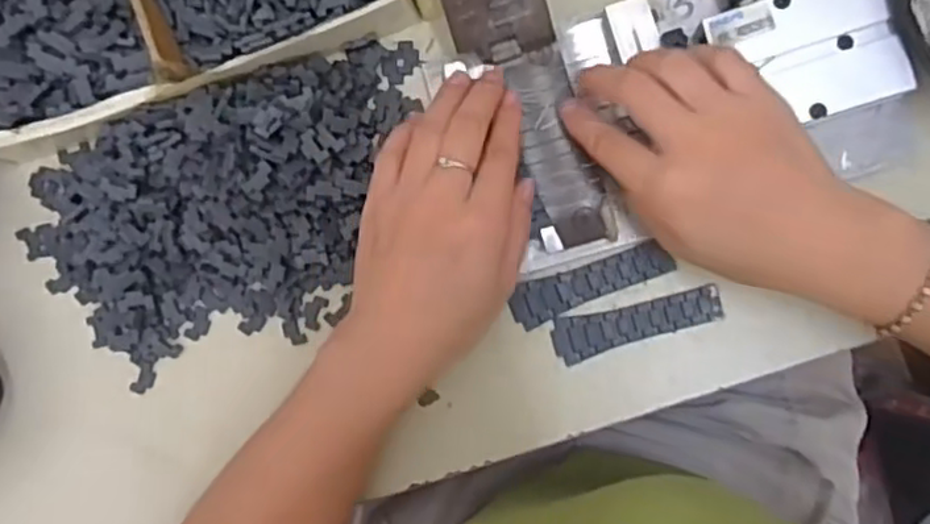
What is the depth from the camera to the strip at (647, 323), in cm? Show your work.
Edges: (552, 345), (719, 293)
Actual span parallel to the image plane ≈ 9.0 cm
Apparent span = √((719 − 552)² + (345 − 293)²) = 175 px
Focal length ≈ 800 px
Distance = focal length × actual span ÷ apparent span = 800 × 9.0 ÷ 175 = 41.1 cm
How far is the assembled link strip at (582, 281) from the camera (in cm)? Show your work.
Edges: (511, 312), (663, 249)
Actual span parallel to the image plane ≈ 8.5 cm
Apparent span = √((663 − 511)² + (312 − 249)²) = 165 px
Distance = focal length × actual span ÷ apparent span = 800 × 8.5 ÷ 165 = 41.2 cm
